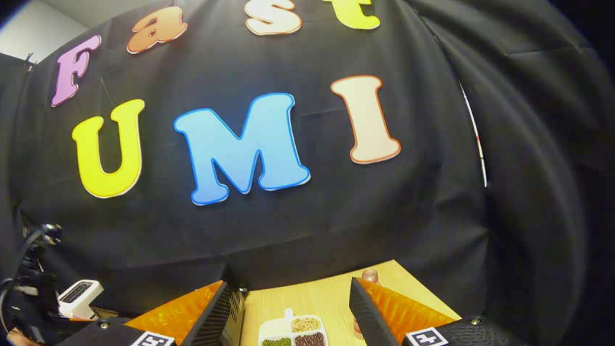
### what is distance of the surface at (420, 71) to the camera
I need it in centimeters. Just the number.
64.2

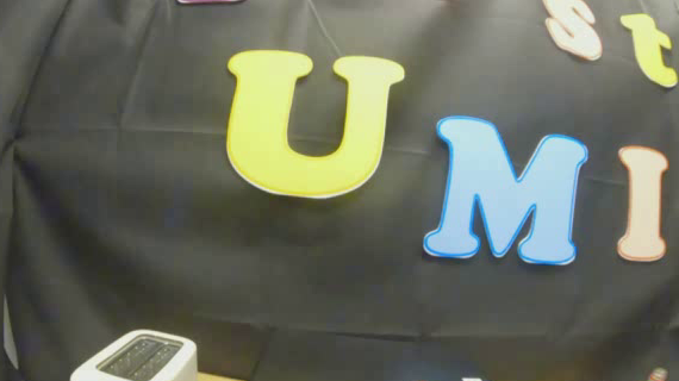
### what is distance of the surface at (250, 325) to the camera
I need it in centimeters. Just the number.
68.9

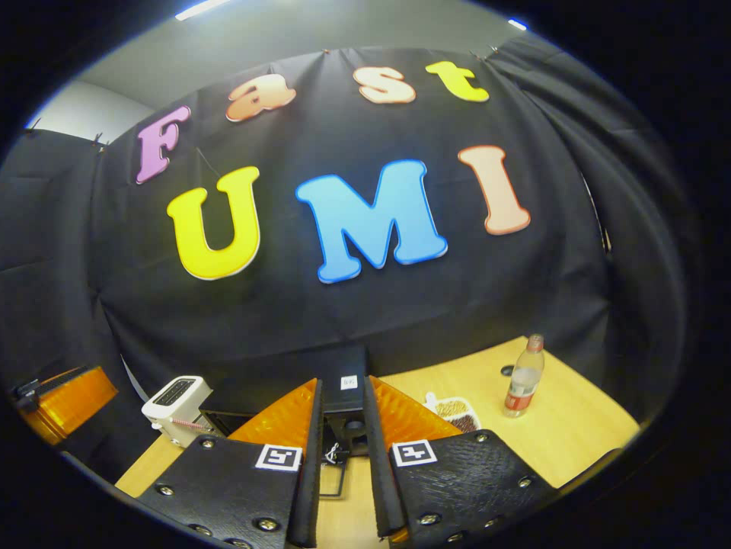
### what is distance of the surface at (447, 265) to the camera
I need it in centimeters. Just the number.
59.8

